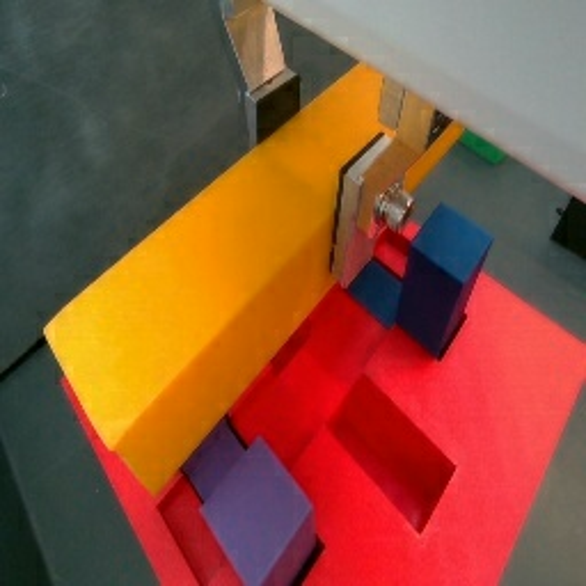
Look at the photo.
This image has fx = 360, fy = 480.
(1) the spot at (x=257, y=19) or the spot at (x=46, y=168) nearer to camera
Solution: The spot at (x=257, y=19)
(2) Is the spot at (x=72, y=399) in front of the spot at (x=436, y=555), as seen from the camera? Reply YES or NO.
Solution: NO
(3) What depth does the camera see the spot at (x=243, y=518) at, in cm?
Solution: Around 12.9 centimeters
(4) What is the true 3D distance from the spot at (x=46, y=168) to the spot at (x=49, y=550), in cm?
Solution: Around 22.4 centimeters
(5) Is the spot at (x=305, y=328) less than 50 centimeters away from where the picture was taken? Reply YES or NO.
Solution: YES
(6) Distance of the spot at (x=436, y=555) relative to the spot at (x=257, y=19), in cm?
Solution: Around 18.6 centimeters
